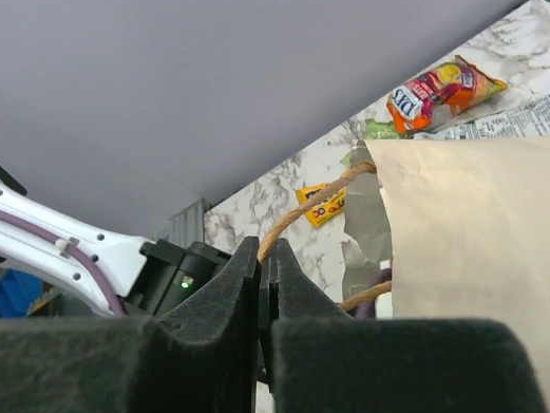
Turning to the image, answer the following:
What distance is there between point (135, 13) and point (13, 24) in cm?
16.8

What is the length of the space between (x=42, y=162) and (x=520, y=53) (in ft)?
2.665

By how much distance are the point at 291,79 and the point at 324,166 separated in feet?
0.526

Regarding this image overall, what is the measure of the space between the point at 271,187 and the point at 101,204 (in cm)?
35.3

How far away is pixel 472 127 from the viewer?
0.543 meters

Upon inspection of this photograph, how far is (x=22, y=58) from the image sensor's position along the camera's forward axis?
2.008ft

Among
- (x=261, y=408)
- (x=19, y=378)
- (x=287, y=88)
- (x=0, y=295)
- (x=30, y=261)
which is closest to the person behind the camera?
(x=19, y=378)

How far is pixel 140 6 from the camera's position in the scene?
590 millimetres

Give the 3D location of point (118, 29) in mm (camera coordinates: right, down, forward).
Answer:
(-231, -262, 607)

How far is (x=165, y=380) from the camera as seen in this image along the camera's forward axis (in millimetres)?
34

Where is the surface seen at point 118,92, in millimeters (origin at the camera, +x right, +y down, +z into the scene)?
(-256, -187, 678)

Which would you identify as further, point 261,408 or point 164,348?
point 261,408

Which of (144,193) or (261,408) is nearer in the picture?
(261,408)

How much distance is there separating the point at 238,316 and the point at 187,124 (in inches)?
27.57

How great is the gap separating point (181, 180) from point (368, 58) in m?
0.424

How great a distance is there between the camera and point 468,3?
2.182ft

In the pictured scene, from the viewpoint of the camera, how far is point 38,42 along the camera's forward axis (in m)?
0.600

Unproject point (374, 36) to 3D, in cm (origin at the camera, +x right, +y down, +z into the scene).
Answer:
(16.6, -28.4, 67.8)

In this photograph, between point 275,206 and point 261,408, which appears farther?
point 275,206

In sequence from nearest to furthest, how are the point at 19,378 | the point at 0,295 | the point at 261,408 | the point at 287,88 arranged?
the point at 19,378 → the point at 261,408 → the point at 287,88 → the point at 0,295

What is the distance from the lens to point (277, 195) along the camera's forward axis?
2.449ft

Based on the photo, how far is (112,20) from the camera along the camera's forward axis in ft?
1.957

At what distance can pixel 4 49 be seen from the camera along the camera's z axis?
1.961ft
